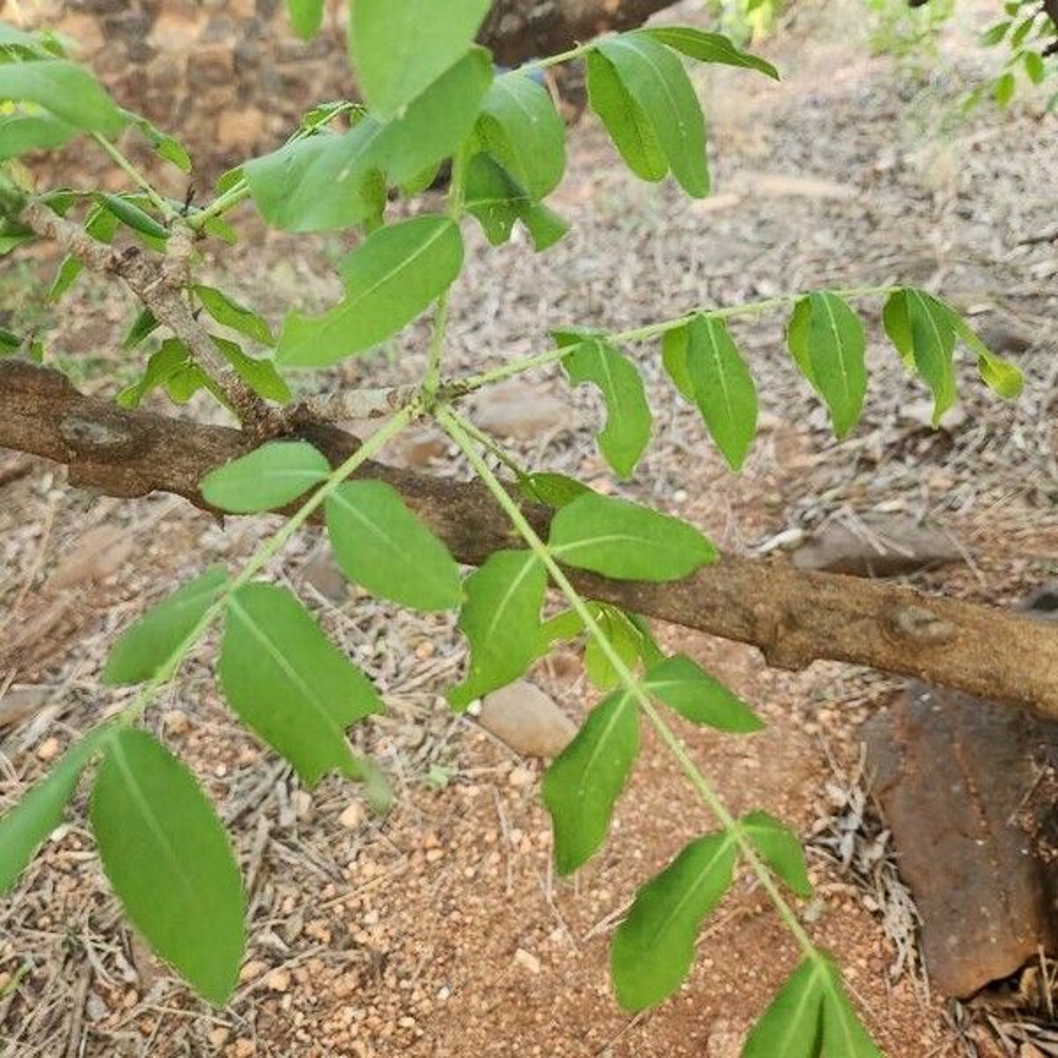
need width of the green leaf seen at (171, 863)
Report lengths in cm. 2.5
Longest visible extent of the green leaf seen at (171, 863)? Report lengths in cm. 5.8
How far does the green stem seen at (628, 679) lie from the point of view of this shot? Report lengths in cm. 35.5
